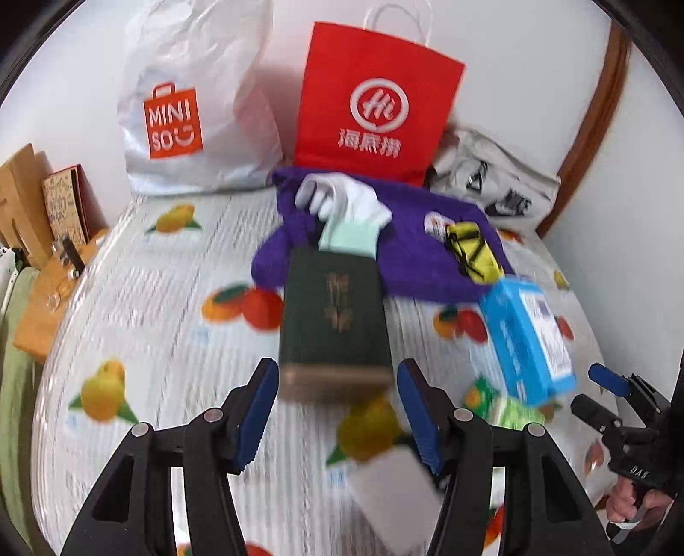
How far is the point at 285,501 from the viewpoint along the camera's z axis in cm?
15.0

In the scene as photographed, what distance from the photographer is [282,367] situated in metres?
0.159

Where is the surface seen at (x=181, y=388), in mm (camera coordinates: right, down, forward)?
(-132, 76, 183)

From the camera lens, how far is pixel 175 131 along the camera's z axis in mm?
225

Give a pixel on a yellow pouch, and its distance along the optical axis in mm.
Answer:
(473,250), 348 mm

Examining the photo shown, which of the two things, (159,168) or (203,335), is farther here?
(159,168)

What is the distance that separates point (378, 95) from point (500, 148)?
0.251 metres

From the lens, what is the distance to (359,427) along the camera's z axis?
0.655 feet

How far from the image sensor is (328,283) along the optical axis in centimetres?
20.3

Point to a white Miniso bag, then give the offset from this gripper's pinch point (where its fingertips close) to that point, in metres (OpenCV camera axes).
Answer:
[193,107], offset (-0.165, -0.252, 0.077)

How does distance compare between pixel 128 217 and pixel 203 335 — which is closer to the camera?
pixel 203 335

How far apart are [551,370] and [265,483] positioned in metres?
0.292

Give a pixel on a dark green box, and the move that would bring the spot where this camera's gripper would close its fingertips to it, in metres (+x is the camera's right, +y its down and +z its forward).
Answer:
[334,321], offset (-0.002, -0.018, 0.053)

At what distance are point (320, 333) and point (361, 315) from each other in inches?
1.34

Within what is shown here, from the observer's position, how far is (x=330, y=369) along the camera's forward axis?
163 mm

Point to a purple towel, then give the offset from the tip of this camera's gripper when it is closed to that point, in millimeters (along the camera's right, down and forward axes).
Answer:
(411,252), offset (99, -95, 212)

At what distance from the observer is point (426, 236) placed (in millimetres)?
374

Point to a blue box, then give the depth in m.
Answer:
(528,338), 0.223 m

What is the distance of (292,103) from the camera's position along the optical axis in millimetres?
371

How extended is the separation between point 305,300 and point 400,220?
0.259m

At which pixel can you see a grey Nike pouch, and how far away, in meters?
(492, 188), 0.397 meters

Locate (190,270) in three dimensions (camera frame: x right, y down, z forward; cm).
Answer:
(-16.1, -2.9, 25.5)

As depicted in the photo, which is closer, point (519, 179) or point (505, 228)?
point (519, 179)
